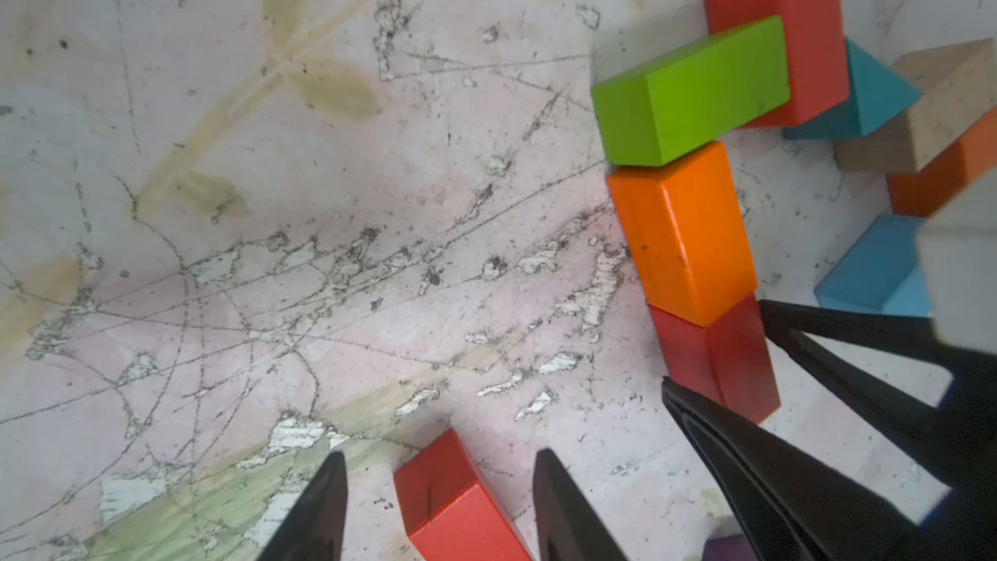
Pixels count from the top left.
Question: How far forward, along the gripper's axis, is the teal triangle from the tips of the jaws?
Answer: approximately 11.2 cm

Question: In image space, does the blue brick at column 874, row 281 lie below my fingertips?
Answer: no

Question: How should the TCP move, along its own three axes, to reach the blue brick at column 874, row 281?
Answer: right: 21.0 cm, down: 2.0 cm, forward: 11.1 cm

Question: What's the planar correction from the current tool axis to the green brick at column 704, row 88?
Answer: right: 8.9 cm, up: 6.7 cm

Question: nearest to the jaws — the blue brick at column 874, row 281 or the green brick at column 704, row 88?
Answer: the green brick

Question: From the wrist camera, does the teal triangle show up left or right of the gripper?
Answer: right

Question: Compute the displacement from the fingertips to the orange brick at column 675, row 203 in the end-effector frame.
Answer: right: 8.1 cm, up: 3.3 cm, forward: 7.4 cm

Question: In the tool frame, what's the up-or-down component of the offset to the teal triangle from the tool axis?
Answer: up: 6.1 cm

